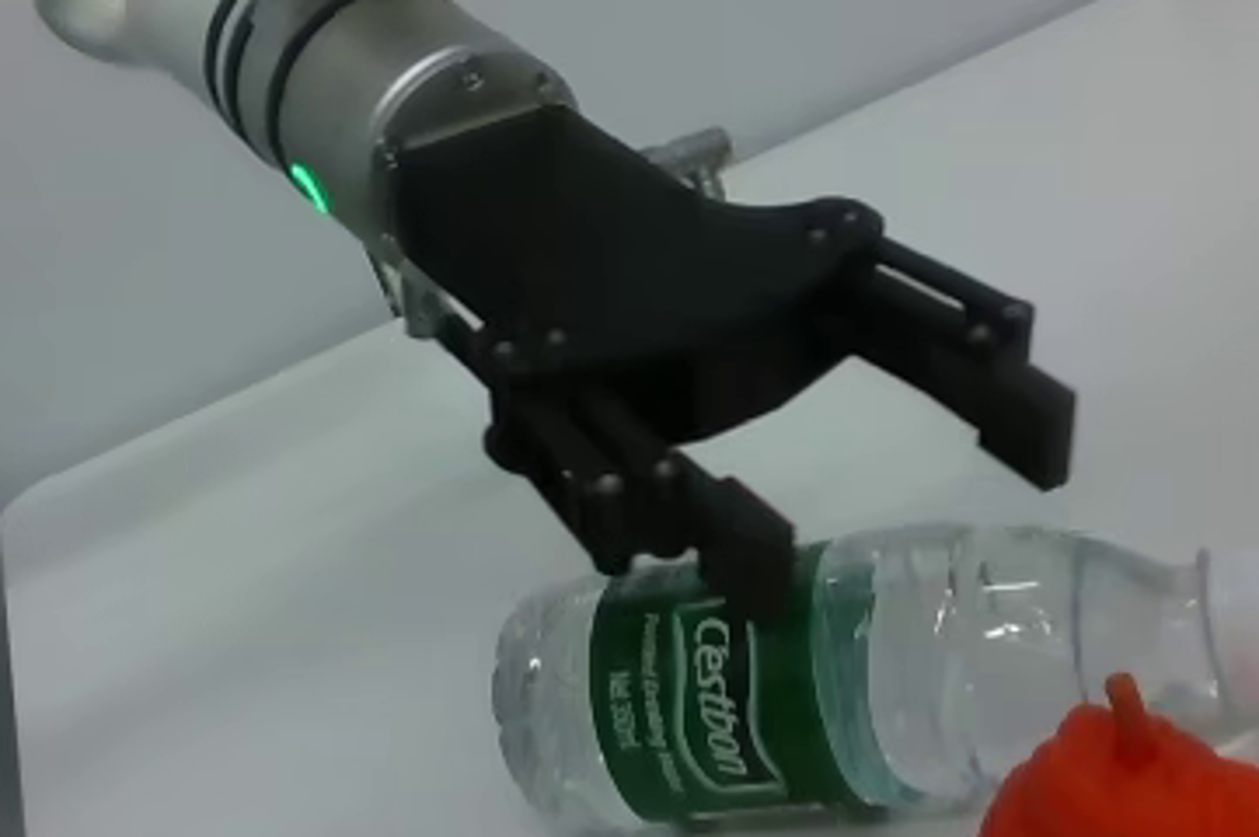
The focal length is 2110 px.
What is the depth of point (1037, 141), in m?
0.833
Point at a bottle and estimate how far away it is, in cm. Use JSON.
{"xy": [932, 646], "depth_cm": 44.1}
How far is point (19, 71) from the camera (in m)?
0.849
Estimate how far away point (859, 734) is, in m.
0.443
